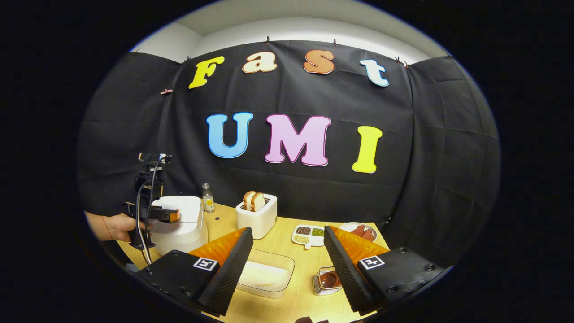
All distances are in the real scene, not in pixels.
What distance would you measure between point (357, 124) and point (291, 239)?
2.432 ft

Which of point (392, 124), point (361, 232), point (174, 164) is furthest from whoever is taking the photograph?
point (174, 164)

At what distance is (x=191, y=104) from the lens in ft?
2.527

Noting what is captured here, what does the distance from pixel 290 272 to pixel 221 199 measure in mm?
745

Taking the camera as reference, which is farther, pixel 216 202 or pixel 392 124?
pixel 216 202

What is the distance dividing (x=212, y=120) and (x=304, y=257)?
982 millimetres

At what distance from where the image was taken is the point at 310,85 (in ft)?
2.328

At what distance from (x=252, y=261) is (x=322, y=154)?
0.664 meters

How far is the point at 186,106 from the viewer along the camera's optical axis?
0.766m

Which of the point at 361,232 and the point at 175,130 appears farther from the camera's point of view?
the point at 175,130

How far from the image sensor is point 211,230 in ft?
1.805

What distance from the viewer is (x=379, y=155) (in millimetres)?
712

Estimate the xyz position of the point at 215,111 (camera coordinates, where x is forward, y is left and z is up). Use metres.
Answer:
(0.806, 0.471, 0.390)

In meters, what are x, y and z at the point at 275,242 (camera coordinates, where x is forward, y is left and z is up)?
(0.529, 0.050, -0.374)

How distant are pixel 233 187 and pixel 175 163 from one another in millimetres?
504

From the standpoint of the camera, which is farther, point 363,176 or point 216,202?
point 216,202

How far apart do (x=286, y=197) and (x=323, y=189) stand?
0.223 meters

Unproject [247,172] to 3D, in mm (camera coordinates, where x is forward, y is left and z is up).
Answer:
(854, 237, -59)

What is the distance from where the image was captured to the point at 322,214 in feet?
2.675

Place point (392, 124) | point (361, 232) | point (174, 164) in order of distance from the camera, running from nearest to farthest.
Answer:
point (361, 232) < point (392, 124) < point (174, 164)

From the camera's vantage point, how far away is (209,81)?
75.3 centimetres

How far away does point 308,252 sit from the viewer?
45.9 centimetres

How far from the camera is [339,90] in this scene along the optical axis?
69.0 cm
